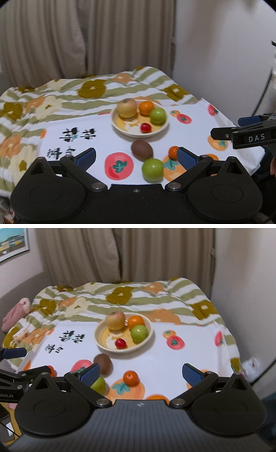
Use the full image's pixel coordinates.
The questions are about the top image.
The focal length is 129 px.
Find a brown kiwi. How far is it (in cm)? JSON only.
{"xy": [142, 151], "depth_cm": 31.8}
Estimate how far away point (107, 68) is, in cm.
136.5
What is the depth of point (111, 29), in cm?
109.7
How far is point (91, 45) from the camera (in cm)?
110.2
